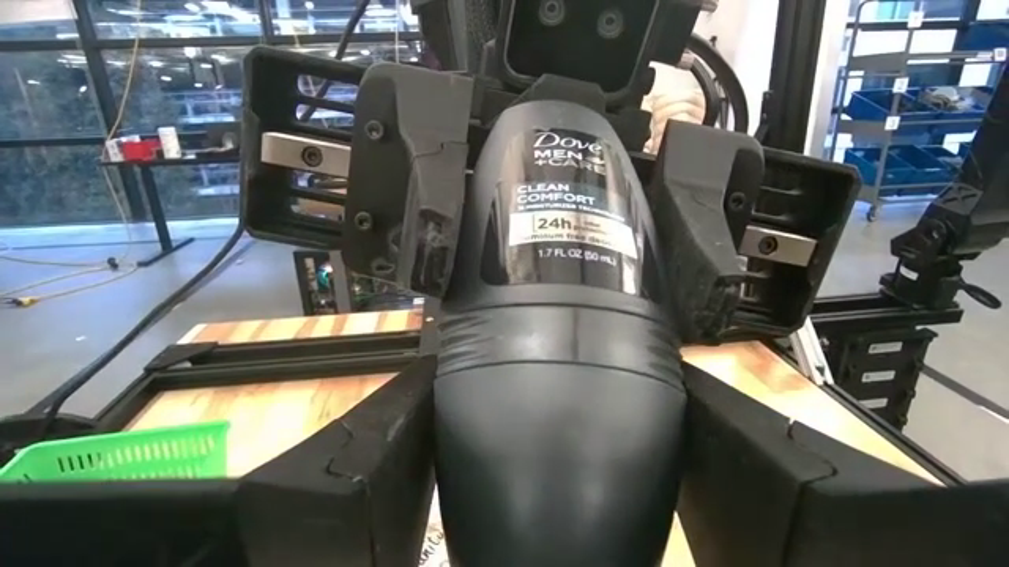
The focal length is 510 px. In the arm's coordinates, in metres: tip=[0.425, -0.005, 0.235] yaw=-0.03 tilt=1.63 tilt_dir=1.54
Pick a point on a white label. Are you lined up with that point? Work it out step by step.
White label: at (590, 232)
Going straight down, the gripper lands at: (555, 377)
Gap right in the picture ~ 0.007 m
Gap up in the picture ~ -0.009 m, after correcting for the viewing angle (in raw pixels, the point is above the landing spot)
Picture right, in the arm's axes = (cos(yaw), sin(yaw)) = (cos(-0.03), sin(-0.03)) = (1.000, -0.030)
Picture up, in the arm's axes = (-sin(yaw), cos(yaw)) = (0.030, 1.000)
Move = gap right * picture right + gap up * picture up = 0.007 * (1.000, -0.030) + (-0.009) * (0.030, 1.000) = (0.007, -0.009) m
Target = tip + move = (0.425, -0.005) + (0.007, -0.009) = (0.432, -0.014) m
Length of the move = sqrt(0.007**2 + (-0.009)**2) = 0.011 m
Lined up (within 0.02 m)? 0.011 < 0.02, so yes
